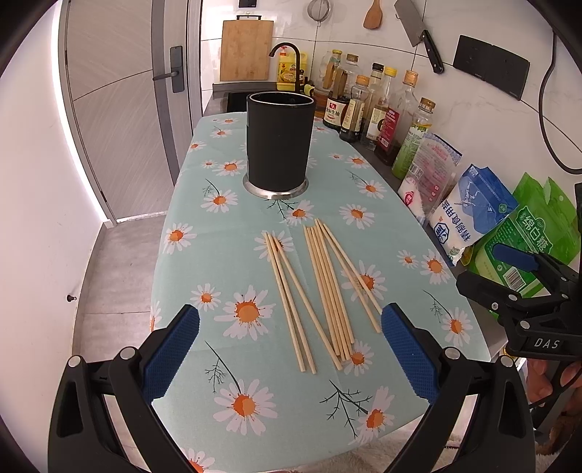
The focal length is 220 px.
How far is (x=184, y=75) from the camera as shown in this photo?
838mm

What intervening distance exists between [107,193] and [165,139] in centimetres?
64.0

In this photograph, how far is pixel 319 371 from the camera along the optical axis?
206 millimetres

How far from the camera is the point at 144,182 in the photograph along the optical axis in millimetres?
1260

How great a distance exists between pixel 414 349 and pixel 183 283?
259 mm

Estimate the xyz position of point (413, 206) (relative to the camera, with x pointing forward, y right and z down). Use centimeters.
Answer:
(38.1, 23.0, -7.2)

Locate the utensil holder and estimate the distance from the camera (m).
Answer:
(279, 142), 0.305 m

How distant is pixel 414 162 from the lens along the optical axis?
371 millimetres

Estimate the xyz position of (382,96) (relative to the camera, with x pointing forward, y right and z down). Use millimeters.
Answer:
(452, 229, -376)

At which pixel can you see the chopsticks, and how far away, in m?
(320, 287), 0.271 m

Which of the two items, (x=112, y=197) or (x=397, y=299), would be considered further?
(x=112, y=197)

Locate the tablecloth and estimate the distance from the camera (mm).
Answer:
[189, 204], 348 mm

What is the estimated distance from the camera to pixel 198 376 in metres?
0.187

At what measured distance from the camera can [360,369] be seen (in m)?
0.209

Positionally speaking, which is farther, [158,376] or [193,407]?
[193,407]

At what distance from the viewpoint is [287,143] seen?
0.309m

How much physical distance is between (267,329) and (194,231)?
0.180m

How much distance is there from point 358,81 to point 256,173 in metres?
0.393

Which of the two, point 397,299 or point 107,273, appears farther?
point 107,273

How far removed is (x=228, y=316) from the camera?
0.237 meters

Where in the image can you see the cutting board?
(246, 50)
